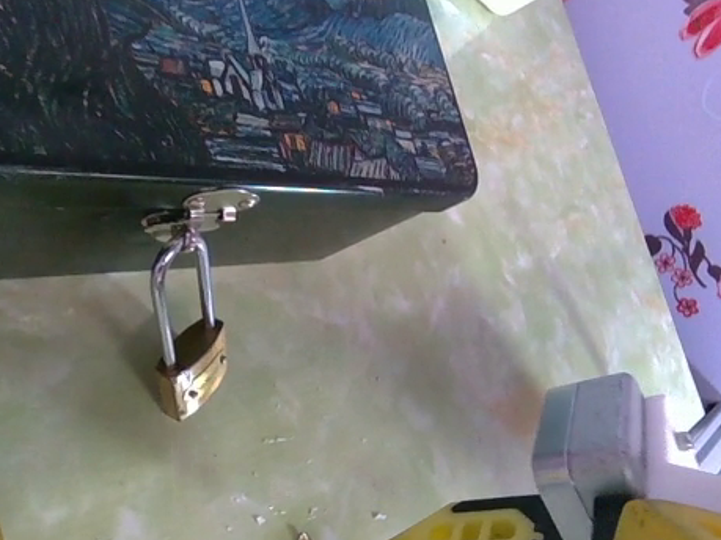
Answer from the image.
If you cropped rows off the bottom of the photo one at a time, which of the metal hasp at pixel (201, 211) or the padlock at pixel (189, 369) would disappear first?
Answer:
the padlock
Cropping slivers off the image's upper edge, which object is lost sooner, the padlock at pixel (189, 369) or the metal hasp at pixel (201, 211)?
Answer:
the metal hasp
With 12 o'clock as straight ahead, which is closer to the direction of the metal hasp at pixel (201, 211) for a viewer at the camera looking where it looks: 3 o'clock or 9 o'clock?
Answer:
9 o'clock
